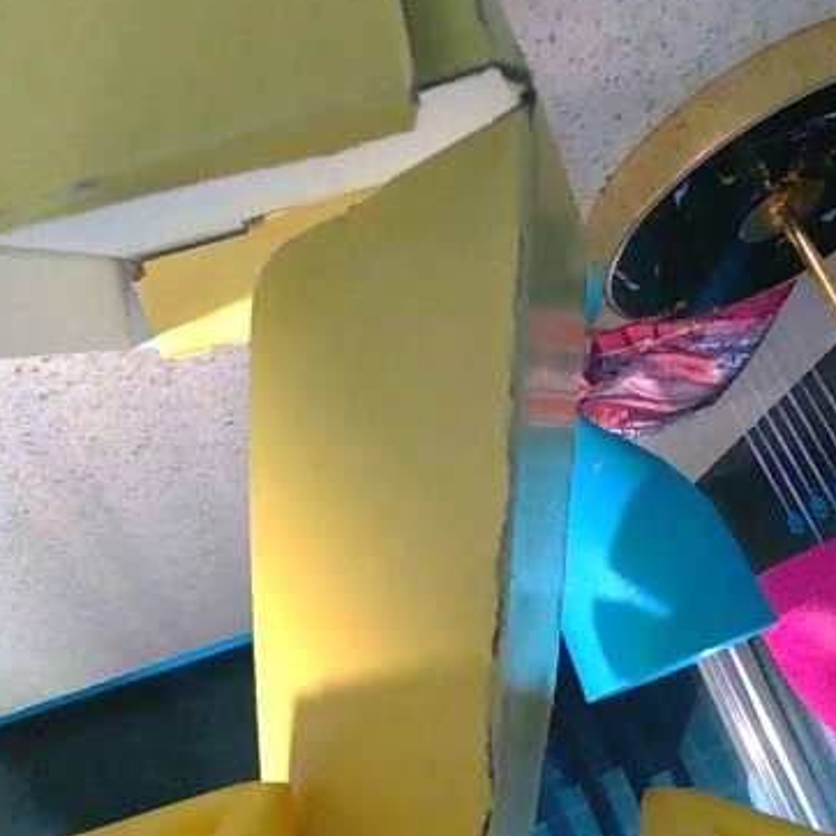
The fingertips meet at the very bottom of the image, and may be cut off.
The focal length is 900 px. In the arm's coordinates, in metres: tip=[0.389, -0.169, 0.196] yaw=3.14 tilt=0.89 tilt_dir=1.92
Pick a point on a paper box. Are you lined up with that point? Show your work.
Paper box: at (389, 527)
Going straight down, the gripper lands at: (466, 830)
Gap right in the image ≈ 0.005 m (measured in the arm's xy plane; from this camera angle, the point appears left of the landing spot)
Gap up in the image ≈ 0.020 m
Image right, in the arm's axes = (cos(yaw), sin(yaw)) = (cos(3.14), sin(3.14)) = (-1.000, 0.002)
Image up, in the arm's axes = (-sin(yaw), cos(yaw)) = (-0.002, -1.000)
Move = gap right · image right + gap up · image up = 0.005 · (-1.000, 0.002) + 0.020 · (-0.002, -1.000) = (-0.005, -0.020) m
Target = tip + move = (0.389, -0.169) + (-0.005, -0.020) = (0.384, -0.189) m
Length of the move = √((-0.005)² + (-0.020)²) = 0.021 m
Lined up (within 0.02 m)? 0.021 ≥ 0.02, so no
